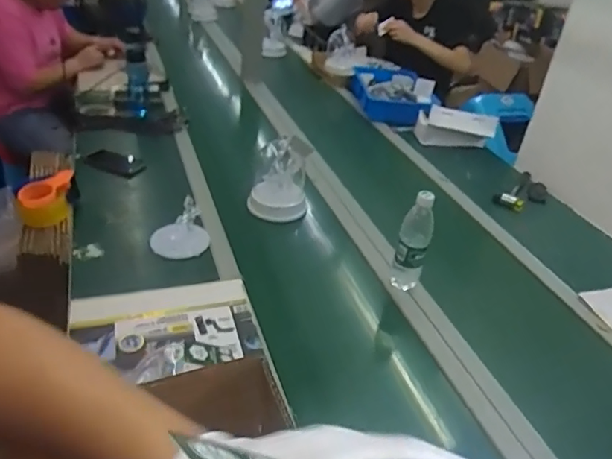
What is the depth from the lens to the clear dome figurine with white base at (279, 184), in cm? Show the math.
Edge pixels: (282, 136), (282, 223)
True size across the line of sight ≈ 22.1 cm
Size in the image = 223 - 136 = 87 px
Focal length ≈ 520 px
Distance from the camera = focal length * true size / size in the image = 520 * 22.1 / 87 = 132.1 cm
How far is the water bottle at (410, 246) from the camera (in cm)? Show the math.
Edge pixels: (428, 190), (398, 289)
True size across the line of sight ≈ 21.5 cm
Size in the image = sqrt((428 - 398)^2 + (289 - 190)^2) = 103 px
Distance from the camera = focal length * true size / size in the image = 520 * 21.5 / 103 = 108.5 cm
